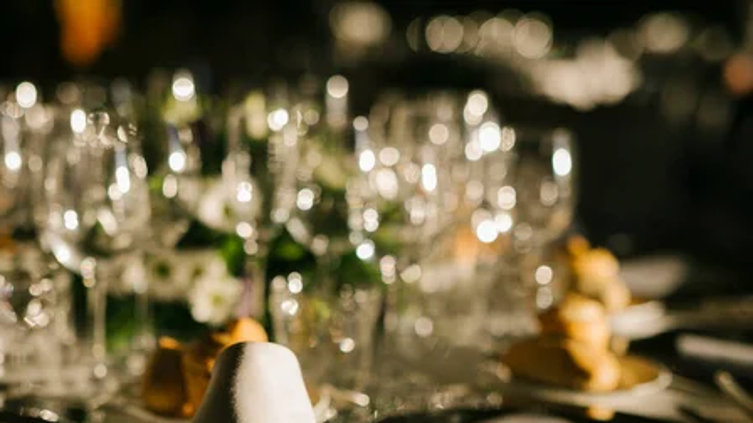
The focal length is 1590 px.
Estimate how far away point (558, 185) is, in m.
1.486
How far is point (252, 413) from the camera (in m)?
0.954
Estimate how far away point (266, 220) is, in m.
1.361
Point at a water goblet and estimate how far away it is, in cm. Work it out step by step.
Location: (96, 217)
Opposite edges: (96, 388), (100, 113)
Apparent size = √((100 − 96)² + (388 − 113)²) = 275 px
Real size ≈ 22.1 cm
Distance = focal length × real size / apparent size = 1590 × 22.1 / 275 = 127.8 cm
